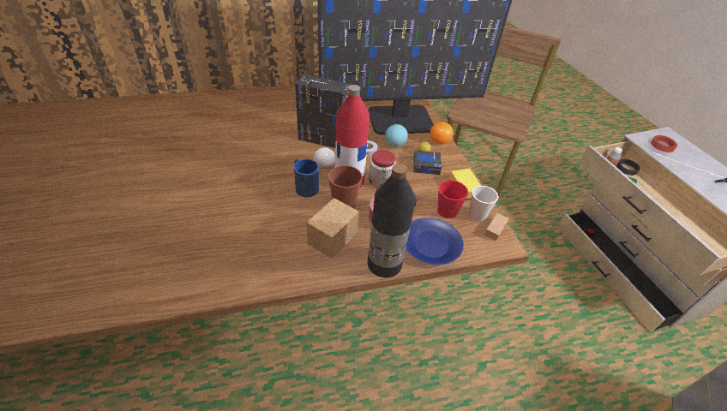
### Where along the depth axis is the jar @ x=381, y=167, counting from the camera?
a) 207 centimetres
b) 358 centimetres
c) 120 centimetres
c

### How far is the ball @ x=324, y=157 away from point x=306, y=183?
a) 31 centimetres
b) 8 centimetres
c) 19 centimetres
d) 12 centimetres
d

### Which is nearer to us in this shot, the bottle @ x=391, y=223 or the box @ x=496, y=227?
a) the box
b) the bottle
b

### Give the 3D distance separating the box @ x=496, y=227 and point x=718, y=370.
a) 36 centimetres
b) 118 centimetres
c) 20 centimetres
d) 65 centimetres
b

